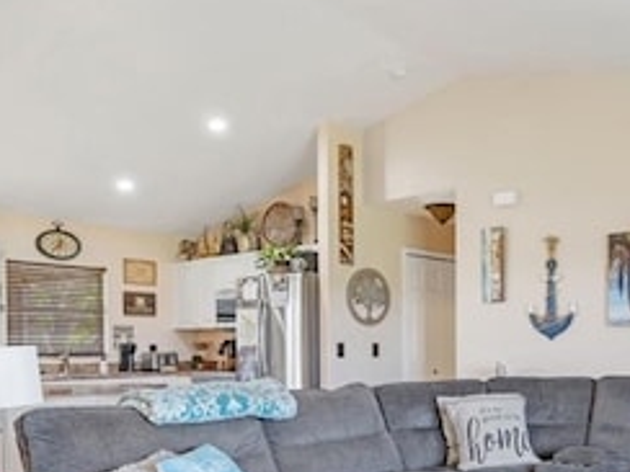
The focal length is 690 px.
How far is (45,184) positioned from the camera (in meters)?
6.71

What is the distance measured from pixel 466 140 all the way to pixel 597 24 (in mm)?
1696

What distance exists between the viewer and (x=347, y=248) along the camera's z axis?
19.7ft

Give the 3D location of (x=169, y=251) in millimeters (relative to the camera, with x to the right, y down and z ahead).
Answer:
(-1400, 227, 7999)

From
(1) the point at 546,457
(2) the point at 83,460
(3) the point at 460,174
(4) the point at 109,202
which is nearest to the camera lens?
(2) the point at 83,460

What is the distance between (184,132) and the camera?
615cm

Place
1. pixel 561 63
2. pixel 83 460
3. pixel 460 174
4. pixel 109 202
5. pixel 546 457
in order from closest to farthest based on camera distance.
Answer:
pixel 83 460 → pixel 546 457 → pixel 561 63 → pixel 460 174 → pixel 109 202

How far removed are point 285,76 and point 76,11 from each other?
1.32 meters

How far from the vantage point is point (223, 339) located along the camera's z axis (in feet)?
25.2

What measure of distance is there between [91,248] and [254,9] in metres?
3.62

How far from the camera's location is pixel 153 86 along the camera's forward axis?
5.54 m

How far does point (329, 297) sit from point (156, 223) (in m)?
2.50

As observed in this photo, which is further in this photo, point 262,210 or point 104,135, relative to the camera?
point 262,210

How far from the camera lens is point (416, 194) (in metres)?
5.68

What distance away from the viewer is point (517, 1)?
3.73 meters

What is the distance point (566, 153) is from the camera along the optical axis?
15.0ft

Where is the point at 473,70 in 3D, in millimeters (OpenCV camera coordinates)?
(1190, -1193, 5187)

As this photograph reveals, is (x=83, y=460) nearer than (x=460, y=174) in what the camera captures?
Yes

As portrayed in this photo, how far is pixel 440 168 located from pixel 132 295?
372cm

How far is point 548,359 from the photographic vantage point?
14.7ft

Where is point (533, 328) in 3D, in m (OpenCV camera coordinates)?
(1.51, 0.63, 4.60)

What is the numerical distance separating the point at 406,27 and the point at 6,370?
295cm

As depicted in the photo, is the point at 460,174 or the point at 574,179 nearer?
the point at 574,179
